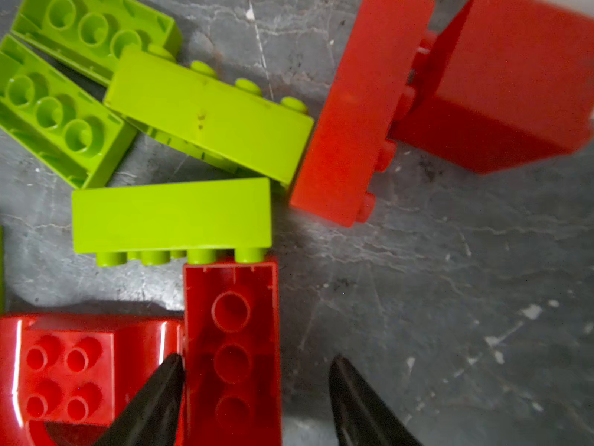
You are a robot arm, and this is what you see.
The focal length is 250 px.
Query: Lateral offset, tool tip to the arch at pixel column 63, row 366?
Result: 7.3 centimeters to the left
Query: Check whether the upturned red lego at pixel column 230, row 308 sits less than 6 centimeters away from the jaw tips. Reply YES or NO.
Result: YES
